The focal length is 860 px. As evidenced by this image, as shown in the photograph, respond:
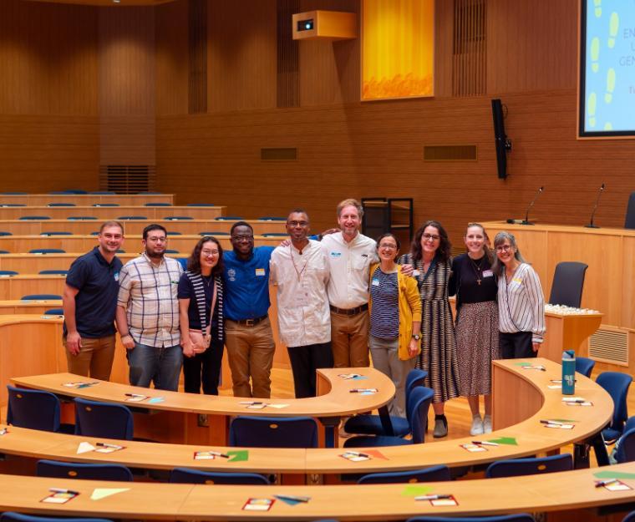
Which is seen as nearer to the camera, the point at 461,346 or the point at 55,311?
the point at 461,346

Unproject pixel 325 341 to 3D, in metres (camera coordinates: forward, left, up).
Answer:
(6.30, -0.06, -0.59)

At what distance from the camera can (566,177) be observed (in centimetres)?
1145

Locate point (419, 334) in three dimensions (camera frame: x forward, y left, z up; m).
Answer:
(6.30, -0.75, -0.54)

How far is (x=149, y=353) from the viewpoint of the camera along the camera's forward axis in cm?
603

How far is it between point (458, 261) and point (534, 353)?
2.92 ft

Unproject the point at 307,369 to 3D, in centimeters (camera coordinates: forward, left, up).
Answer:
(639, 7, -81)

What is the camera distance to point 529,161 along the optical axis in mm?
11867

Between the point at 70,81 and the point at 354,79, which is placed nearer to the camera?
the point at 354,79

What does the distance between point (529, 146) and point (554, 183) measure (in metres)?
0.66

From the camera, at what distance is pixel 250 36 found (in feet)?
54.5

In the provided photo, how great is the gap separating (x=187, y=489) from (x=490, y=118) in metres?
9.82

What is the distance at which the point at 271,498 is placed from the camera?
11.3 feet

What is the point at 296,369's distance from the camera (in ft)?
21.0

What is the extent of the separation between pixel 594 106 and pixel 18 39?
13.0m

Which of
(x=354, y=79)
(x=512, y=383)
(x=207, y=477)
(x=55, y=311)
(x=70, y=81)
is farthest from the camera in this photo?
(x=70, y=81)

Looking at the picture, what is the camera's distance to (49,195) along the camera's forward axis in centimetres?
1616

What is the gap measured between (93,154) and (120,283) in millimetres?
13740

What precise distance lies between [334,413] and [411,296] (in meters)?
1.69

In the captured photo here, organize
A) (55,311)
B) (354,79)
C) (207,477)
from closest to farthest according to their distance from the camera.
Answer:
(207,477), (55,311), (354,79)

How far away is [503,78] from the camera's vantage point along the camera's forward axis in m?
12.2

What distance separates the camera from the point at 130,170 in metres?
19.0

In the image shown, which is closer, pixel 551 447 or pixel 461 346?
pixel 551 447
